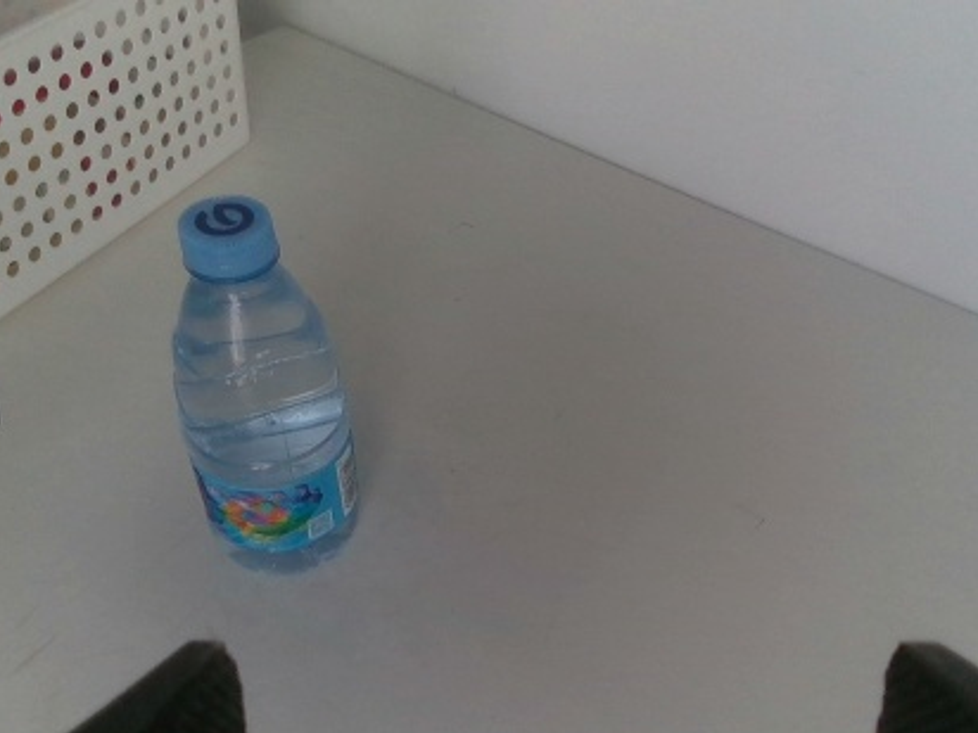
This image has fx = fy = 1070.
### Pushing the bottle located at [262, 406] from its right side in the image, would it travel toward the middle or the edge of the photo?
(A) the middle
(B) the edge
(B) the edge

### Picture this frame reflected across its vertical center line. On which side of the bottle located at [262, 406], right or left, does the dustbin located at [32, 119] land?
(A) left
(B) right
(B) right

